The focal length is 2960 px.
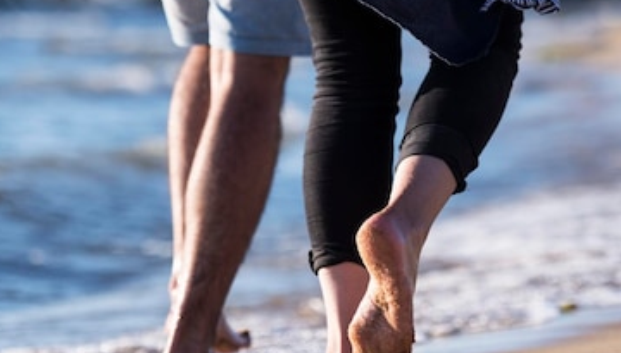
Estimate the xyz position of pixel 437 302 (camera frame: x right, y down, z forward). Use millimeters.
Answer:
(318, 316, 7425)

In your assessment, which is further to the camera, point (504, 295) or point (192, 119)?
point (504, 295)

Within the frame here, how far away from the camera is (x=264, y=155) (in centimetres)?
519

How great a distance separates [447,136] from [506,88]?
250mm

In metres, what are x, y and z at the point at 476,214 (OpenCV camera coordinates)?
(0.64, 0.15, 11.39)

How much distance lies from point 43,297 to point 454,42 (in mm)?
4709

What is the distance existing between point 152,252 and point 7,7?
5818 cm

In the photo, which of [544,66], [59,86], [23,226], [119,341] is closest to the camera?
[119,341]

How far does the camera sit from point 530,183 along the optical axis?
1328cm

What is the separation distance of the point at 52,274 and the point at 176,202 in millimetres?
3773

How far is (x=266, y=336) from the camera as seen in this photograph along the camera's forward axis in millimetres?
6819

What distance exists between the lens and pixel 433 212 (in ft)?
13.5

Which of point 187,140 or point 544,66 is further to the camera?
point 544,66

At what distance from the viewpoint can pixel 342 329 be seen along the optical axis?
14.7 ft

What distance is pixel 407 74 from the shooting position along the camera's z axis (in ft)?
91.5

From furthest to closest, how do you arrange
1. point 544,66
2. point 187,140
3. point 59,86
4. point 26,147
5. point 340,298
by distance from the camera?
1. point 544,66
2. point 59,86
3. point 26,147
4. point 187,140
5. point 340,298

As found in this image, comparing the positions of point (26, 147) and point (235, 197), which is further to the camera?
point (26, 147)

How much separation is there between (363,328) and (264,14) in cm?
112

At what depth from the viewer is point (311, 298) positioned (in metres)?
8.01

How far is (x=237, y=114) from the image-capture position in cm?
511

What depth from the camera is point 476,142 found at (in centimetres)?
425

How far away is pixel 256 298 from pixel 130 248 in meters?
2.39

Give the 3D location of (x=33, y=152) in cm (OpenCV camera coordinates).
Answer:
(-141, -12, 1511)
